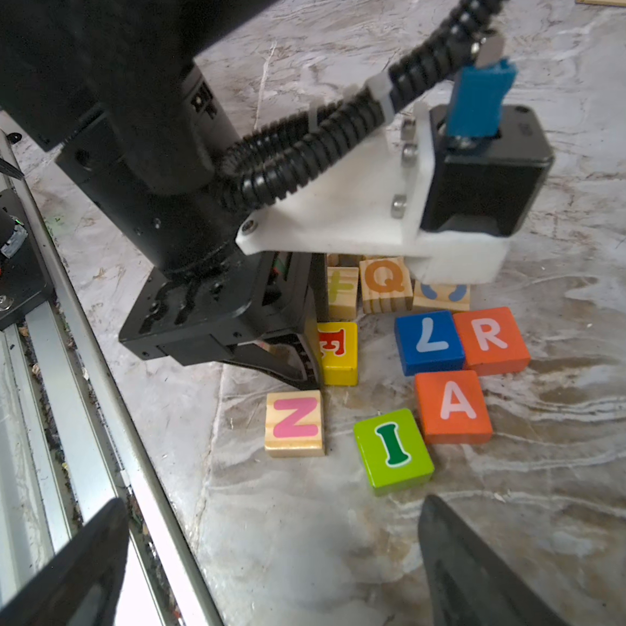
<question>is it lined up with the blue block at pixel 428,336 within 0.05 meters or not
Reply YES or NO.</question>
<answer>NO</answer>
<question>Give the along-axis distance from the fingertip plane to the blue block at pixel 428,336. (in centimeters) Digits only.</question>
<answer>10.8</answer>
